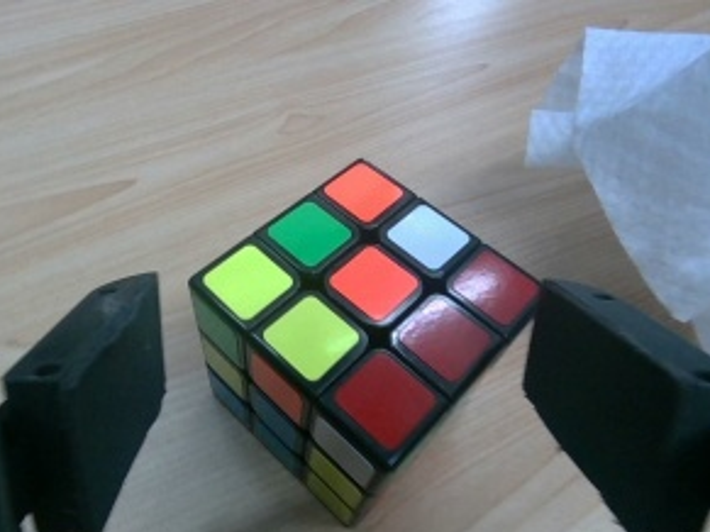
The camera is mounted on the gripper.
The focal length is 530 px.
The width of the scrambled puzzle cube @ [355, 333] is 5.3 cm.
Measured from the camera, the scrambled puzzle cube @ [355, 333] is 10.4 cm away.
